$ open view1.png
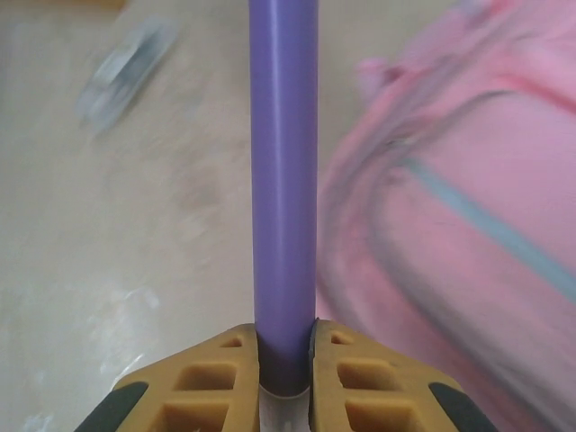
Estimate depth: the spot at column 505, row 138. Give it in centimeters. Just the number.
19.7
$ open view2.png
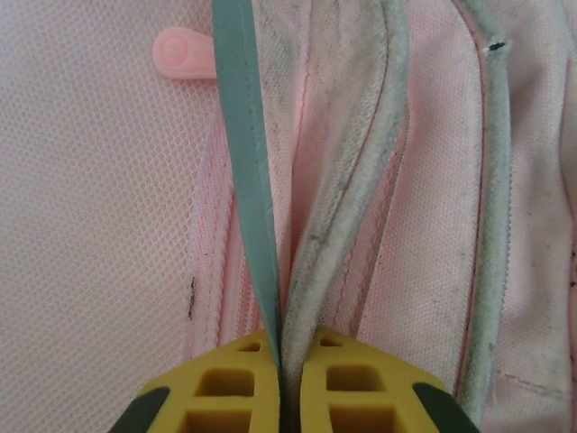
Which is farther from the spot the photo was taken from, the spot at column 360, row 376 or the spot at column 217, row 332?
spot at column 217, row 332
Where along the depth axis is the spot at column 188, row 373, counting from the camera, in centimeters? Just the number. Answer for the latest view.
6.8
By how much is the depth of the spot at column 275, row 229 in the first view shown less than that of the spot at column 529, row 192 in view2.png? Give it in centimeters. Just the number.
2.7
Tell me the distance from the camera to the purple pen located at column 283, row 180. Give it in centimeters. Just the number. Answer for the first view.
8.3
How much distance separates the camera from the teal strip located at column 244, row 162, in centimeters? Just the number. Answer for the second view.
8.3
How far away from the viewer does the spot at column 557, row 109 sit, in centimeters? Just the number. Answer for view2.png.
11.2
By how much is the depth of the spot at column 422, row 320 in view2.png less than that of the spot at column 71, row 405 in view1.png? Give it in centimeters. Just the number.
13.2
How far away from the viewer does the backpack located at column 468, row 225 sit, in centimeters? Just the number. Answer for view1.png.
18.4
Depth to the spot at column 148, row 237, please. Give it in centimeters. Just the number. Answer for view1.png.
27.6
